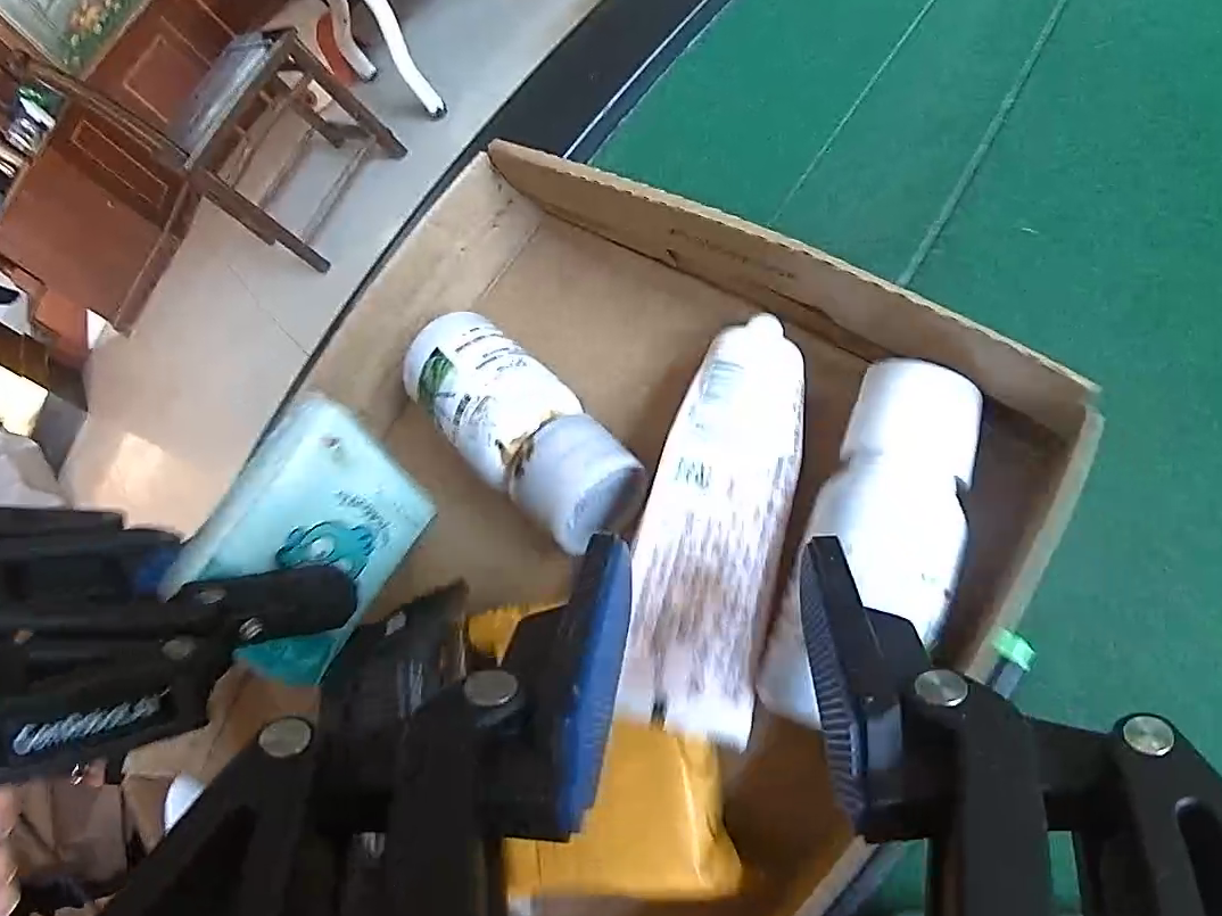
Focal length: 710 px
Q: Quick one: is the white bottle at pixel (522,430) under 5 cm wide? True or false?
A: true
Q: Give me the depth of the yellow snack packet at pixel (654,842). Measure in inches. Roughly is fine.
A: about 5 in
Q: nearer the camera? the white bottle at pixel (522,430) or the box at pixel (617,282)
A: the white bottle
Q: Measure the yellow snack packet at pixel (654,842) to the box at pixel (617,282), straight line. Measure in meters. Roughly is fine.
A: about 0.16 m
